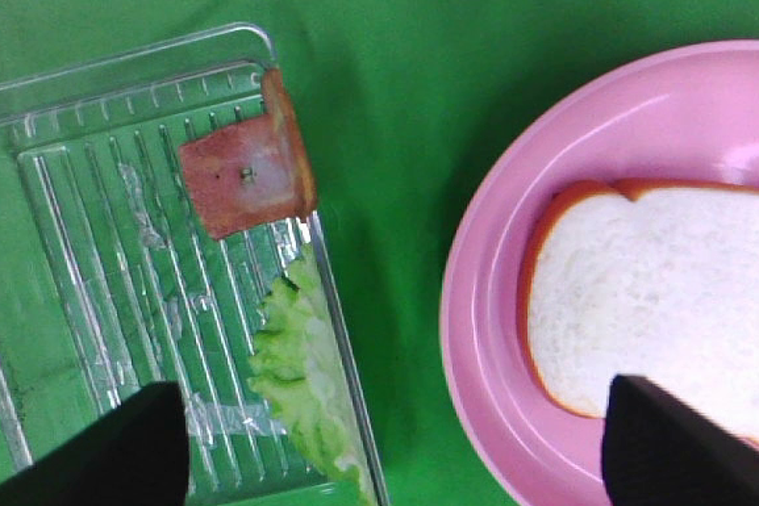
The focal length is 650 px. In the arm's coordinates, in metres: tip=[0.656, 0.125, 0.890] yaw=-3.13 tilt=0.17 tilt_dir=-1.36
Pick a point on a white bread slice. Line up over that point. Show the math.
White bread slice: at (683, 285)
Going straight down, the gripper lands at: (398, 255)
Gap right in the image ≈ 0.108 m
Gap up in the image ≈ -0.003 m
Image right, in the arm's axes = (cos(yaw), sin(yaw)) = (cos(-3.13), sin(-3.13)) = (-1.000, -0.012)
Image up, in the arm's axes = (-sin(yaw), cos(yaw)) = (0.012, -1.000)
Move = gap right · image right + gap up · image up = 0.108 · (-1.000, -0.012) + (-0.003) · (0.012, -1.000) = (-0.108, 0.002) m
Goal = tip + move = (0.656, 0.125) + (-0.108, 0.002) = (0.548, 0.127) m
Distance to move = √((-0.108)² + 0.002²) = 0.108 m
Lined up before the move (within 0.02 m)? 0.108 ≥ 0.02, so no
